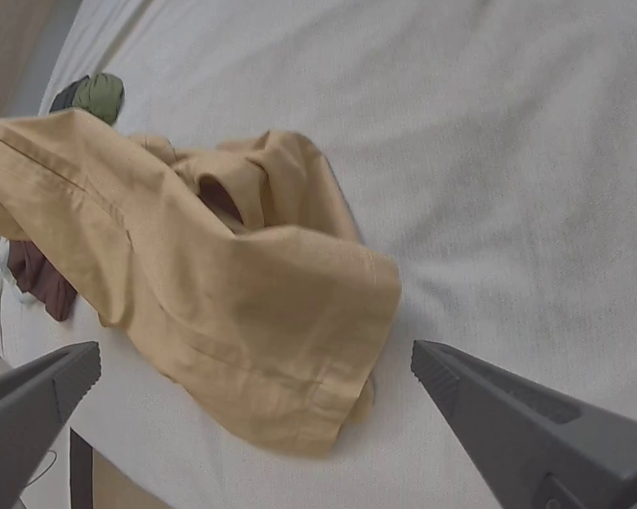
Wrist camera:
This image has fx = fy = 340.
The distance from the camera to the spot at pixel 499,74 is 19.4 centimetres.
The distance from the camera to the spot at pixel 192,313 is 17.2 centimetres.
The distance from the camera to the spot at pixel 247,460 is 25.1 centimetres.
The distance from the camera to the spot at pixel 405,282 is 21.8 centimetres.
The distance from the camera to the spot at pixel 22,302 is 49.3 centimetres.
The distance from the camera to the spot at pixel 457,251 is 20.4 centimetres.
